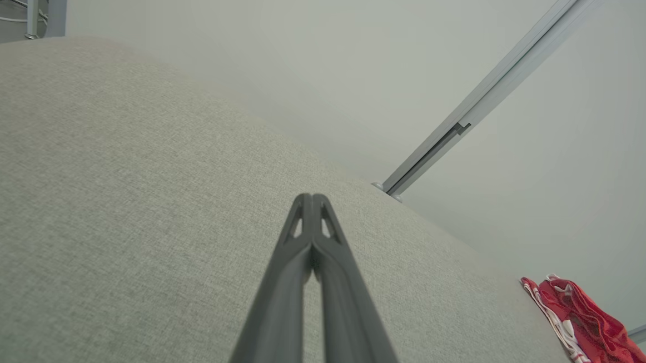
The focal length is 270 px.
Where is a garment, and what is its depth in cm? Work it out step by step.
Pixel: (589, 333)
Edge pixels: (564, 349), (610, 315)
Span in the image = sqrt((610 - 564)^2 + (349 - 315)^2) = 57 px
Physical span ≈ 9.1 cm
Distance = focal length * physical span / span in the image = 270 * 9.1 / 57 = 43.1 cm
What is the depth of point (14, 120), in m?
0.204
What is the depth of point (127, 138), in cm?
25.1
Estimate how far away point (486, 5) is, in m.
0.537
